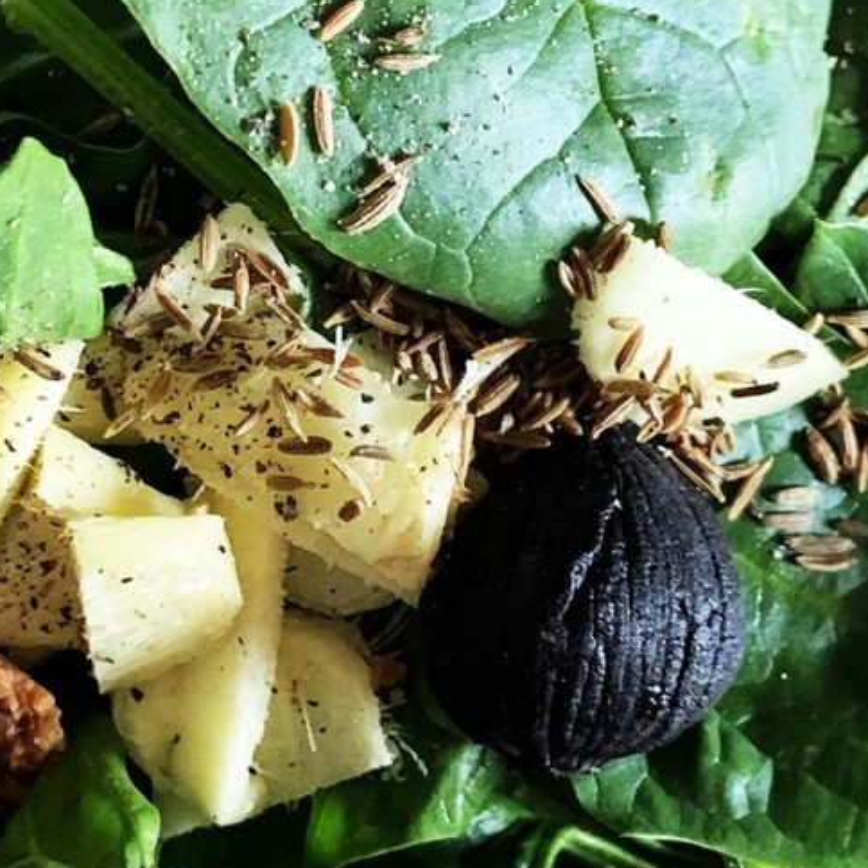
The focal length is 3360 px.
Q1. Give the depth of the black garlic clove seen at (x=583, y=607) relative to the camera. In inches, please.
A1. About 8.5 inches.

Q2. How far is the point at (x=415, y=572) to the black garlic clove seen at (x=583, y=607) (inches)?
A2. About 0.6 inches.

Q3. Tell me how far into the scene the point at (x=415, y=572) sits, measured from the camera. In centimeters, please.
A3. About 22.6 centimeters.

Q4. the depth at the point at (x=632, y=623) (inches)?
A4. About 8.5 inches.

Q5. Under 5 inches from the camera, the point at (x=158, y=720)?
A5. No.

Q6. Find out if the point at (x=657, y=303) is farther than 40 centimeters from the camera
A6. No.

